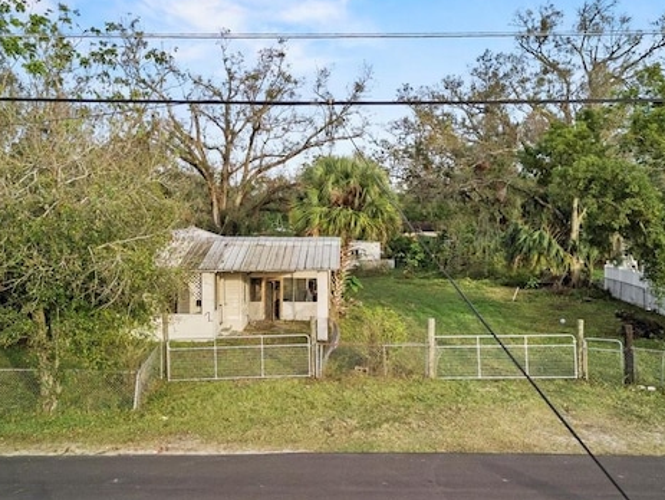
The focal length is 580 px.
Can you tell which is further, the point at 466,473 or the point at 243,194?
the point at 243,194

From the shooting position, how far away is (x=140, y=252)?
422 inches

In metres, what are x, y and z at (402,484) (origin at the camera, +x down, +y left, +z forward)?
(3.18, -0.95, 7.70)

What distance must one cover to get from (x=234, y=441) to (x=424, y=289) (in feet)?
71.8

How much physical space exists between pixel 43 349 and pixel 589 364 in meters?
12.4

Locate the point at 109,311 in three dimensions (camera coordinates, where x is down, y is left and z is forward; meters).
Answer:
(1.17, 4.25, 10.98)

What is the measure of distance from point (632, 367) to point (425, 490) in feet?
24.2

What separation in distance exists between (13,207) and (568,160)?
15296 mm

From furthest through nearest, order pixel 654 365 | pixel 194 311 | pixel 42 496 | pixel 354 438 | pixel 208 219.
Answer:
pixel 208 219, pixel 194 311, pixel 654 365, pixel 354 438, pixel 42 496

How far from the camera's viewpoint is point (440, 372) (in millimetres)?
13480

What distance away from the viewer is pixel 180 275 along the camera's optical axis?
40.3 feet

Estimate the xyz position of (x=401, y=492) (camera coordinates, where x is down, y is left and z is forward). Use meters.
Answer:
(3.18, -0.90, 7.46)

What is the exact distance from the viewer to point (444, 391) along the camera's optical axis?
480 inches

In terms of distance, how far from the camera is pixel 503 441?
9432mm

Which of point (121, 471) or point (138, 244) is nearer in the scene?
point (121, 471)

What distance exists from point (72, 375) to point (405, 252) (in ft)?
104

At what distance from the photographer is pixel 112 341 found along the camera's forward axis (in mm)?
11065

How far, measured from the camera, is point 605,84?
112 ft

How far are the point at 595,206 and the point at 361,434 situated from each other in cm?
1065

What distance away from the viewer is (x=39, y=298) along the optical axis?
34.3ft

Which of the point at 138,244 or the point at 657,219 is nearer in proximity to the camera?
the point at 138,244

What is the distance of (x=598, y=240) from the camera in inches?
690

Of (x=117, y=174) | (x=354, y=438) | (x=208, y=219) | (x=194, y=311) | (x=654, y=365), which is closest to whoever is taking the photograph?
(x=354, y=438)
